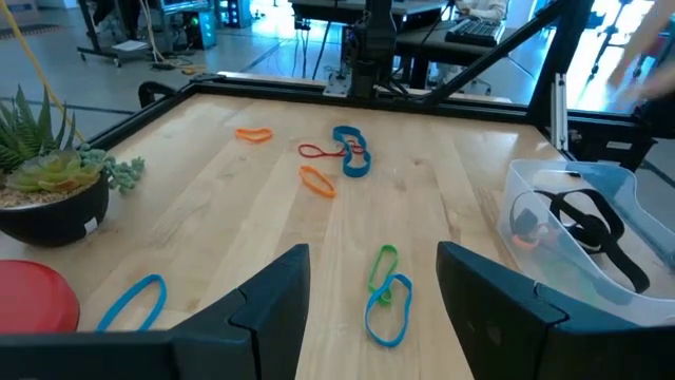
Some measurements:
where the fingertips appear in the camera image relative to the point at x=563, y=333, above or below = above
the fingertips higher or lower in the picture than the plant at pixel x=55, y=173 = lower
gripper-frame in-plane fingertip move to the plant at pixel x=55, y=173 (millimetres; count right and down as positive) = [-266, 31]
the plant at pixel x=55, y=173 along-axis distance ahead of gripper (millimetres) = 192
